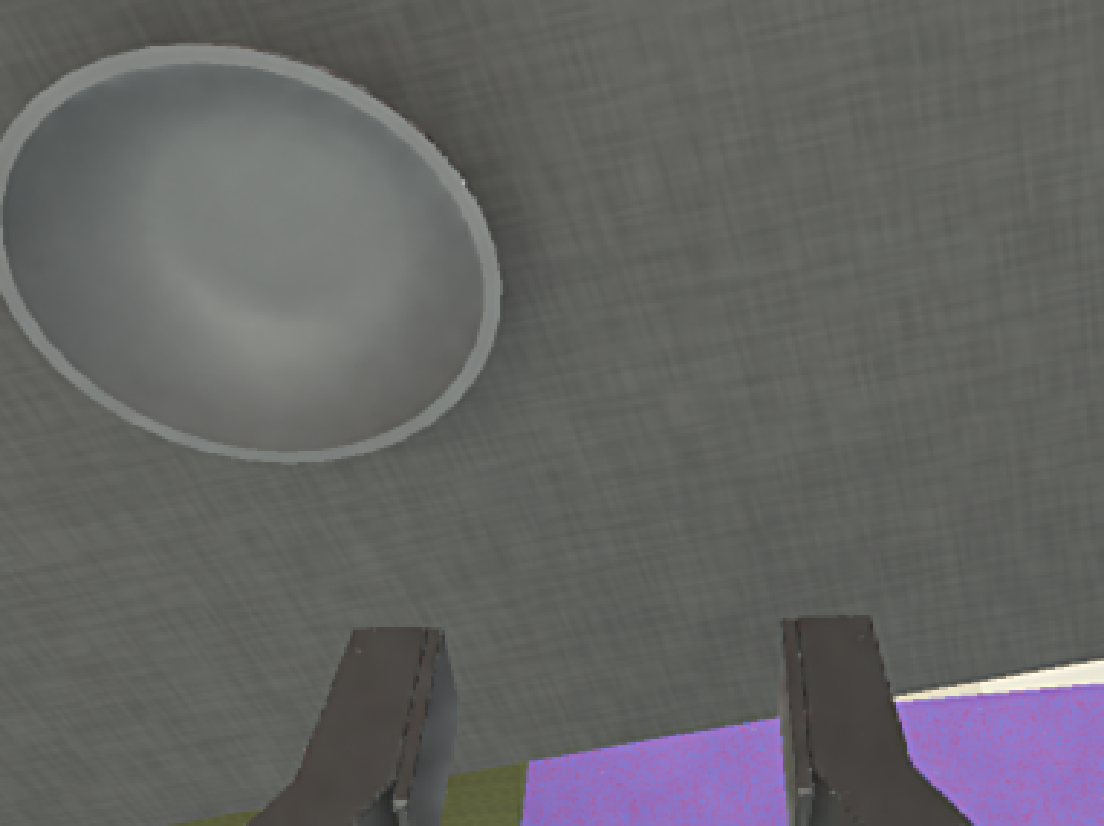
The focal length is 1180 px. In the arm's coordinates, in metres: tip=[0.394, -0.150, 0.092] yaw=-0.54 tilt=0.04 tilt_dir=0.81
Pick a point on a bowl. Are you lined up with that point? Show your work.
Bowl: at (241, 252)
Going straight down, the gripper lands at: (636, 216)
Offset right in the picture: about -0.077 m
Offset up in the picture: about -0.004 m
Picture right, in the arm's axes = (cos(yaw), sin(yaw)) = (cos(-0.54), sin(-0.54)) = (0.858, -0.514)
Picture up, in the arm's axes = (-sin(yaw), cos(yaw)) = (0.514, 0.858)
Move = offset right * picture right + offset up * picture up = -0.077 * (0.858, -0.514) + (-0.004) * (0.514, 0.858) = (-0.068, 0.036) m
Goal = tip + move = (0.394, -0.150) + (-0.068, 0.036) = (0.326, -0.114) m
Distance to move = sqrt((-0.068)^2 + 0.036^2) = 0.077 m
Lined up (within 0.02 m)? 0.077 >= 0.02, so no
